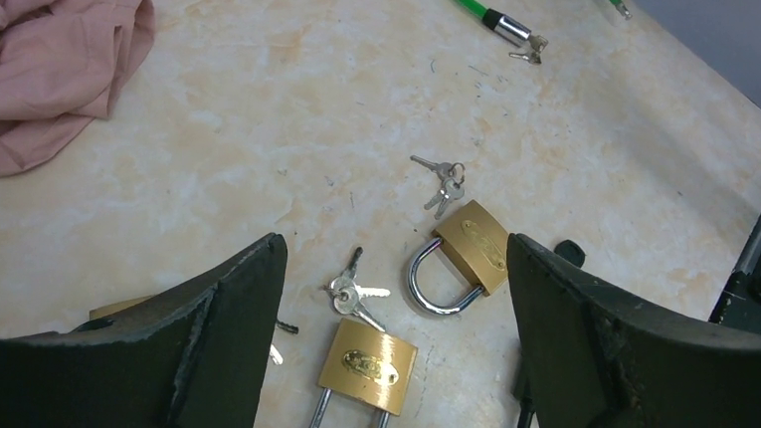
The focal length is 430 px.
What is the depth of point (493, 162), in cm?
41.4
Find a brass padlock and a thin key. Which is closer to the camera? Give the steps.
Brass padlock: at (469, 236), depth ~ 34.4 cm
Thin key: at (440, 168), depth ~ 39.0 cm
Depths: 34.4 < 39.0
Closer to the camera: brass padlock
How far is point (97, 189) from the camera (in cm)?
29.5
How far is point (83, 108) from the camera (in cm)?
30.5
